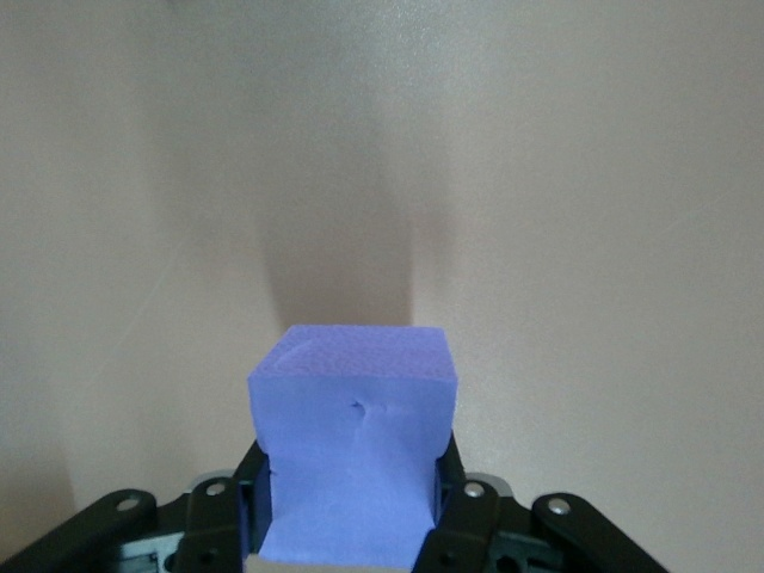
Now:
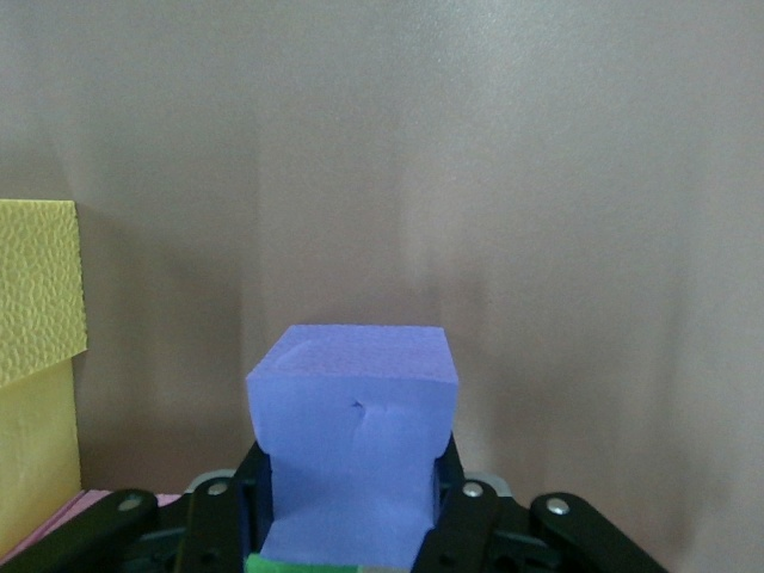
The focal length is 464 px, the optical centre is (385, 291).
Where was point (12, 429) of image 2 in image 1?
out of view
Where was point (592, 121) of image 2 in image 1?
hidden
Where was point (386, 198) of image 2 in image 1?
hidden
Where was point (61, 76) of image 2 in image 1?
out of view
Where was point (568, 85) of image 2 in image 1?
hidden
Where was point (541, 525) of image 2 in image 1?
on the gripper
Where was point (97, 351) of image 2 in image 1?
out of view
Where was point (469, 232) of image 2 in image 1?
hidden
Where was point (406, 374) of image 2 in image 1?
moved
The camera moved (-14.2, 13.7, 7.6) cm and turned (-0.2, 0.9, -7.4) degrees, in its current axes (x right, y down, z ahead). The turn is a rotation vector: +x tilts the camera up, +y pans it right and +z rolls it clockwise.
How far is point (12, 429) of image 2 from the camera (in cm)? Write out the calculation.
Match in image 1: out of view, so can't triangulate
Estimated depth ≈ 16.2 cm
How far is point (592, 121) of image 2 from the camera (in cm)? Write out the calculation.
Match in image 1: hidden, so can't triangulate
Estimated depth ≈ 17.2 cm
